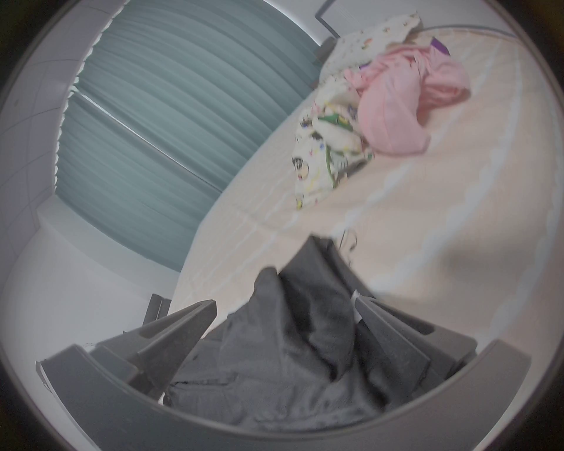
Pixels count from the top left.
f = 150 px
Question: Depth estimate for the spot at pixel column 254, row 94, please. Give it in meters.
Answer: roughly 1.108 meters

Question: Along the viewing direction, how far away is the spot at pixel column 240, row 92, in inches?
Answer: roughly 42.3 inches

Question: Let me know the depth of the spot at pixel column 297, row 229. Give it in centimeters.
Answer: roughly 22.0 centimeters

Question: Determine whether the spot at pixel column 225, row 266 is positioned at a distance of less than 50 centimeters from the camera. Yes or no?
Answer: yes

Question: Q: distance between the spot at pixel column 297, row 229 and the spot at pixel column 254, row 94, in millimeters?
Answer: roughly 1521 millimeters

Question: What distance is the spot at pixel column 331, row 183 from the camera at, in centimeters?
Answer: roughly 19.6 centimeters

